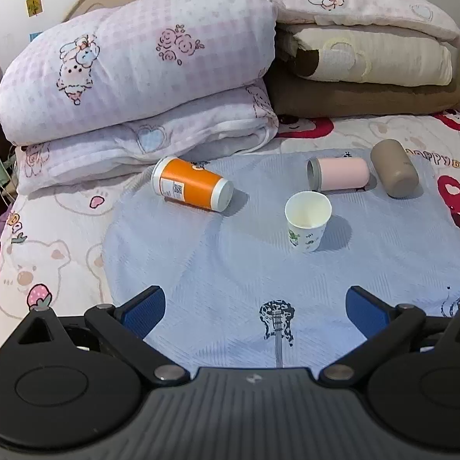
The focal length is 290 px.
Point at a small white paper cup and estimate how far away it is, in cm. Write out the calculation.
Pixel: (307, 210)
Opposite edges: (308, 191), (308, 252)
Span in the image = 252 - 191 = 61 px
True span ≈ 9.4 cm
Distance = focal length · true span / span in the image = 290 · 9.4 / 61 = 44.7 cm
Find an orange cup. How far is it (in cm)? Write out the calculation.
Pixel: (176, 178)
Opposite edges: (152, 171), (232, 196)
Span in the image = √((232 - 152)² + (196 - 171)²) = 84 px
True span ≈ 15.0 cm
Distance = focal length · true span / span in the image = 290 · 15.0 / 84 = 51.8 cm
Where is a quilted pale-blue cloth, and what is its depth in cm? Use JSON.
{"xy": [247, 301], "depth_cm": 41.0}
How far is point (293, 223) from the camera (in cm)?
39.9
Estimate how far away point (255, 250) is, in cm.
46.6
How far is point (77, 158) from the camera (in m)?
0.525
